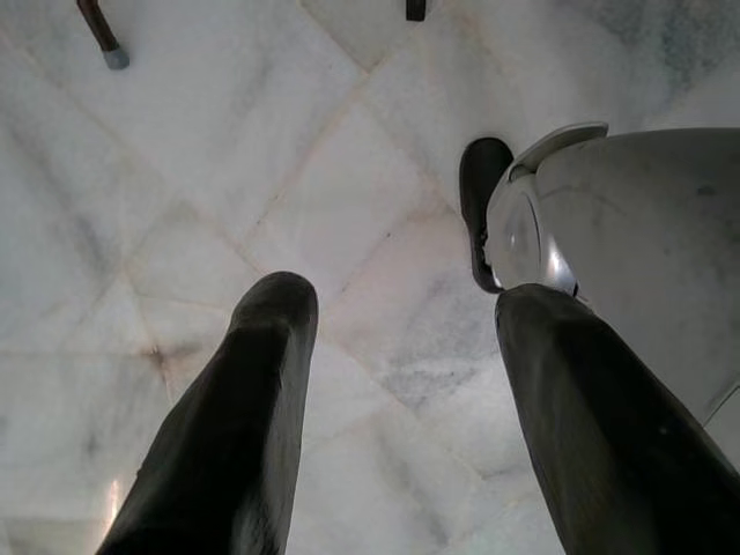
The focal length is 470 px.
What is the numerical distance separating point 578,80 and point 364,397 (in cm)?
49.3

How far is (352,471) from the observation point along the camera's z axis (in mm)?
714

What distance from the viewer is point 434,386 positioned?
66.5 centimetres

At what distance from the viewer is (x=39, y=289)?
0.69 m

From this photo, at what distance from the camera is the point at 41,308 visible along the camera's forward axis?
697 millimetres

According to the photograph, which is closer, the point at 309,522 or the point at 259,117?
the point at 259,117

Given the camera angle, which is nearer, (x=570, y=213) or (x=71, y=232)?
(x=570, y=213)

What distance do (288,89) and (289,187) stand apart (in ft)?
0.39

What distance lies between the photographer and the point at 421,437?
68.8cm

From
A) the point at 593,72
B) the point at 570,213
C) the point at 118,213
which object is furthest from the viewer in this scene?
the point at 118,213

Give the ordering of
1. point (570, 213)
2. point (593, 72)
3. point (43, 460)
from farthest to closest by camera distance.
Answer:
point (43, 460) > point (593, 72) > point (570, 213)

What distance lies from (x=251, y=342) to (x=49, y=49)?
718mm

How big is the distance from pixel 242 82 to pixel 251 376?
0.60 metres

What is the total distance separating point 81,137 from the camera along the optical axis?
62.1 cm

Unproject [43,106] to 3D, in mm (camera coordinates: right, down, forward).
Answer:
(-435, -225, 615)

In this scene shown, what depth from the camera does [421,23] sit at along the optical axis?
0.55 meters

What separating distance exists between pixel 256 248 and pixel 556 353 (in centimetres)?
59.9

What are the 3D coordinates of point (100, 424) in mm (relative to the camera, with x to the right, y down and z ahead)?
(-434, 232, 742)

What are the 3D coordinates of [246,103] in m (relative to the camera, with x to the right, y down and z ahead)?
(-0.161, -0.219, 0.590)

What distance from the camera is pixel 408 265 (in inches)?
24.58

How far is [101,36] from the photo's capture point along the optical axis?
1.780ft

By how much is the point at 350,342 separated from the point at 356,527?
31.3 cm
